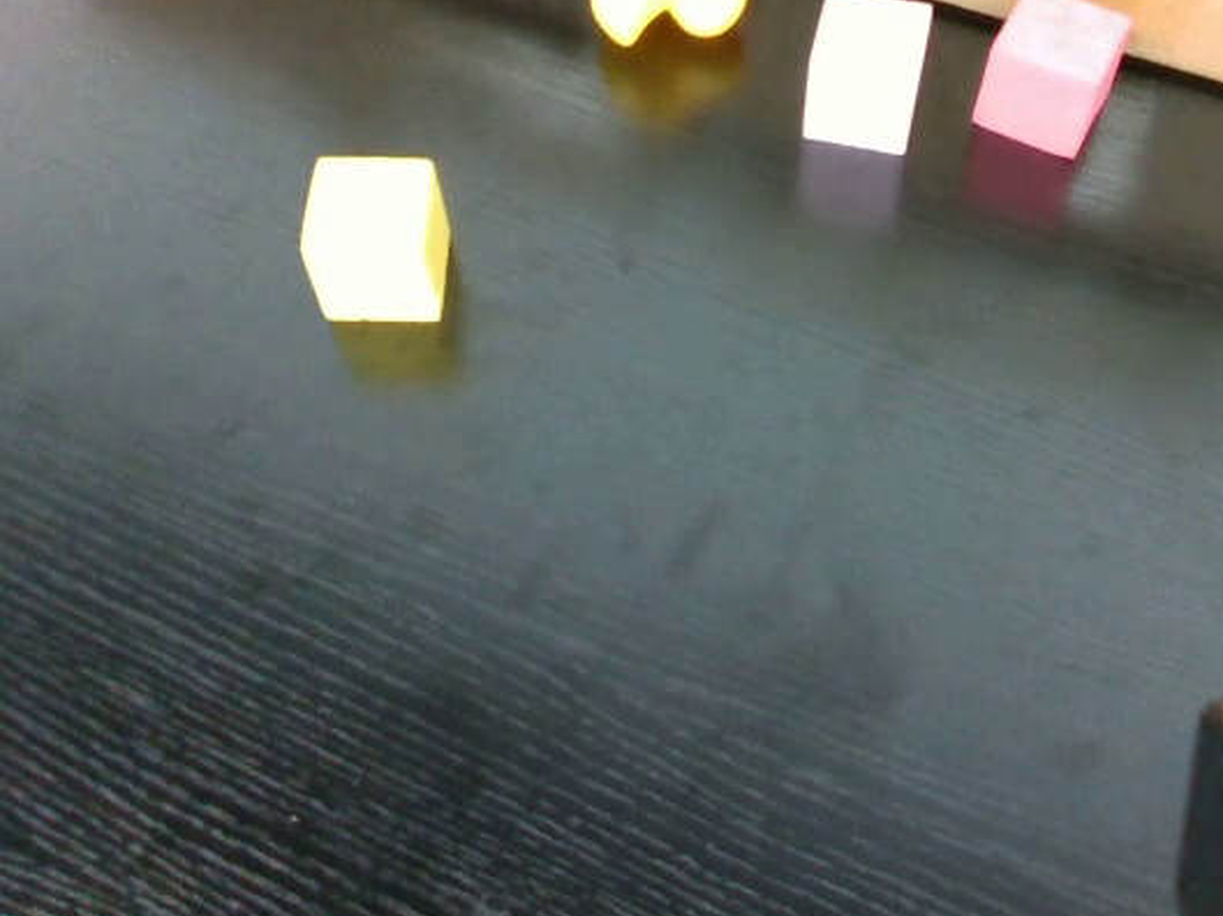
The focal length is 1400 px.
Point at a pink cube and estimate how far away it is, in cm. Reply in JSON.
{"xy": [1055, 54], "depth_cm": 46.2}
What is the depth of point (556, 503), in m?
0.40
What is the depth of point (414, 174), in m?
0.42
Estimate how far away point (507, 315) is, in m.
0.44
